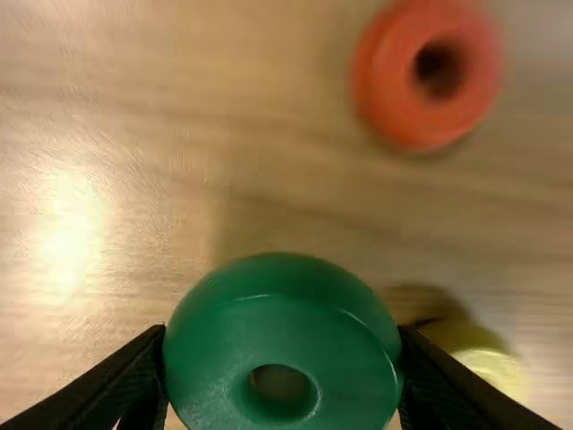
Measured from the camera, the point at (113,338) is 5.0 inches away.
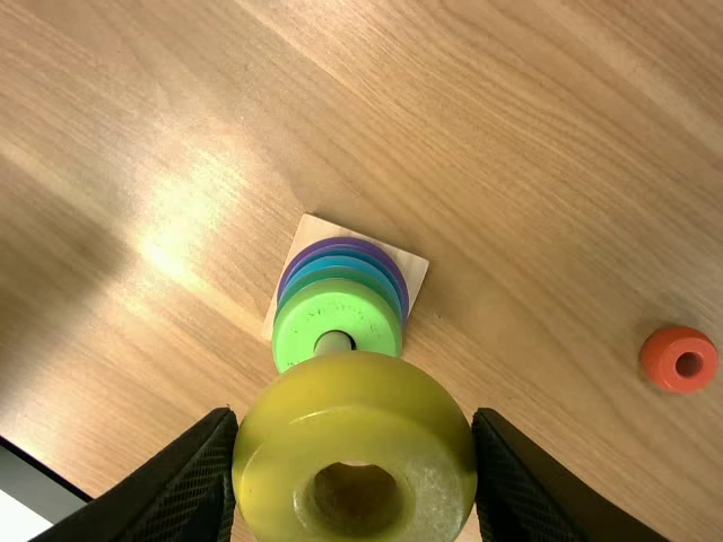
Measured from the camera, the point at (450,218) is 11.2 inches away.
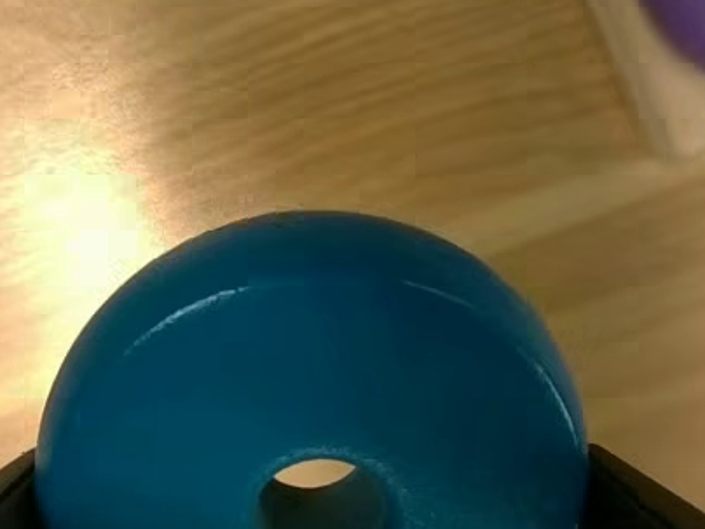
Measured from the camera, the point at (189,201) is 7.1 inches away.
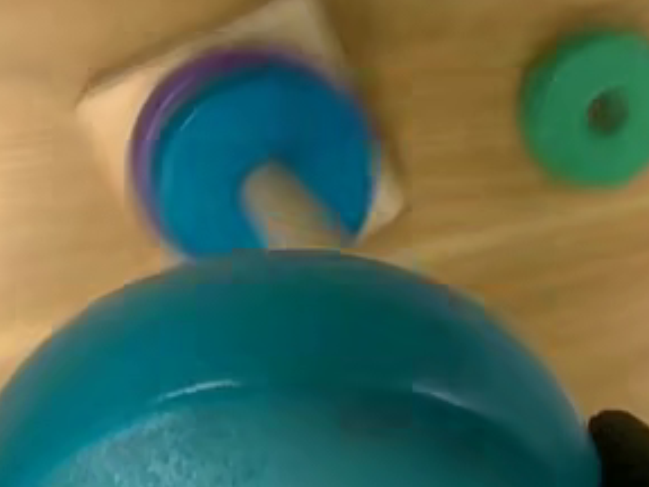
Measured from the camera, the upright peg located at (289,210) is 8.5 inches away.
